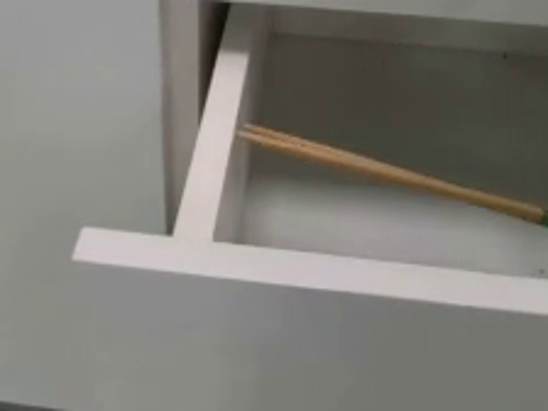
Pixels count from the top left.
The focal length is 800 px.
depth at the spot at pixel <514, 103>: 651 mm
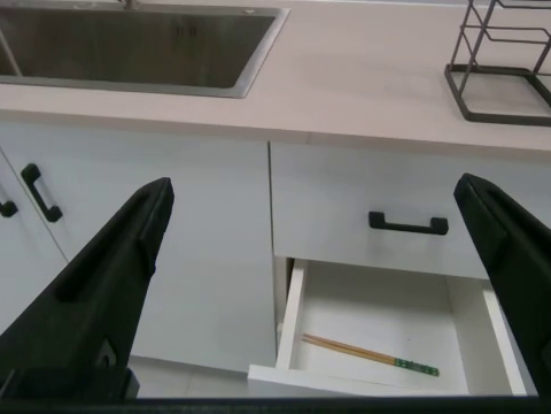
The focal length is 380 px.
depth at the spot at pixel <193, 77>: 867 mm
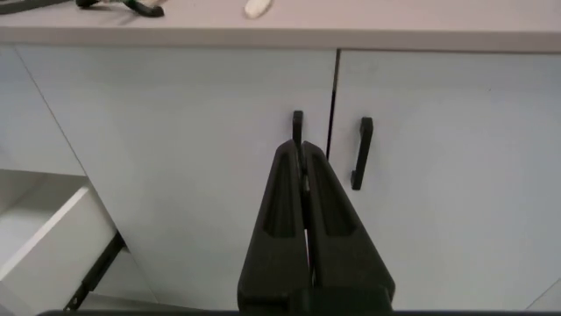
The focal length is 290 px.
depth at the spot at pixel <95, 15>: 355 mm
